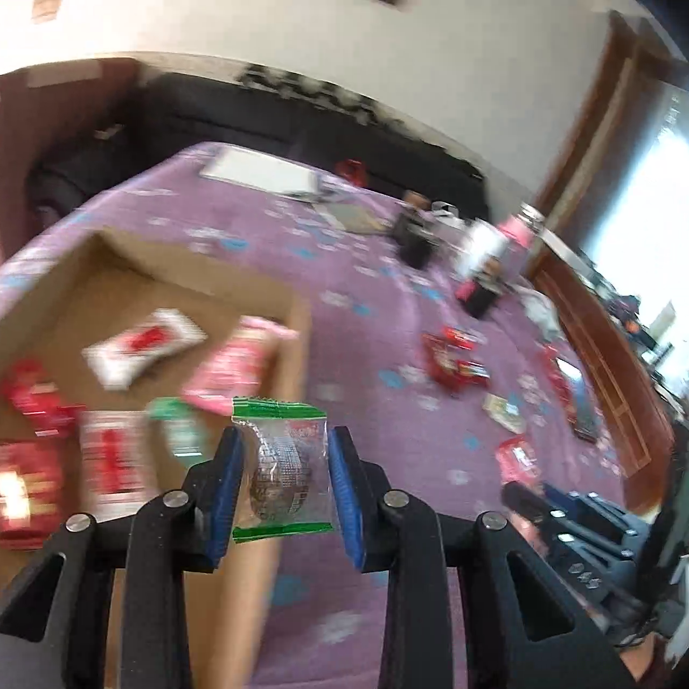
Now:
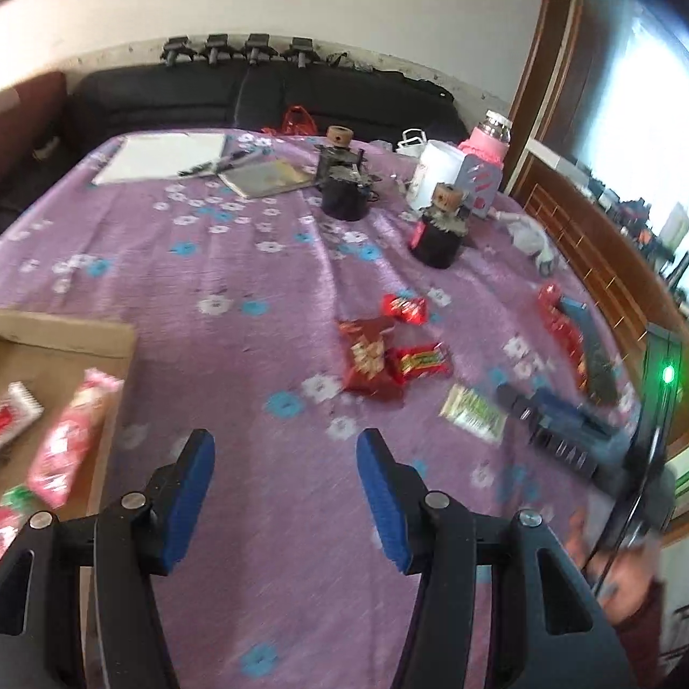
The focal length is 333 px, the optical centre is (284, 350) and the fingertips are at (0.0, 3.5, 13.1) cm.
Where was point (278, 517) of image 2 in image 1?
[395, 454]
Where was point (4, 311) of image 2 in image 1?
[155, 243]
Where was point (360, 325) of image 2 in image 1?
[441, 339]
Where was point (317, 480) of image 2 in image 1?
[416, 433]
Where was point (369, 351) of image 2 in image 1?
[448, 357]
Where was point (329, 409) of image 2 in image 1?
[419, 389]
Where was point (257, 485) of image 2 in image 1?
[379, 429]
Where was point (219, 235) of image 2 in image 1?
[328, 252]
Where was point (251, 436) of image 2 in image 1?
[371, 394]
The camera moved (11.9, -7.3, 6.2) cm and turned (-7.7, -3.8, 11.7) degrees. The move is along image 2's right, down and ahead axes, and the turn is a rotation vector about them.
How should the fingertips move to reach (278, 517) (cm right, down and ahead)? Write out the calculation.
Same point in image 1: (395, 454)
Lens distortion: too large to triangulate
Estimated depth: about 18.4 cm
Right of the camera: about -0.4 cm
Down from the camera: about 10.1 cm
From the fingertips = (right, down, depth) - fingertips = (-0.4, 10.1, 18.4) - (0.0, 3.5, 13.1) = (-0.4, 6.6, 5.3) cm
Is that point where the fingertips would close? no
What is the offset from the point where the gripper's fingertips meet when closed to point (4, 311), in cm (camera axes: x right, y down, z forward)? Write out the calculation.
Same point in image 1: (155, 243)
Lens distortion: too large to triangulate
Estimated depth: about 19.7 cm
Right of the camera: about -22.9 cm
Down from the camera: about -3.2 cm
From the fingertips = (right, down, depth) - fingertips = (-22.9, -3.2, 19.7) - (0.0, 3.5, 13.1) = (-22.9, -6.7, 6.6) cm
Is that point where the fingertips would close? no
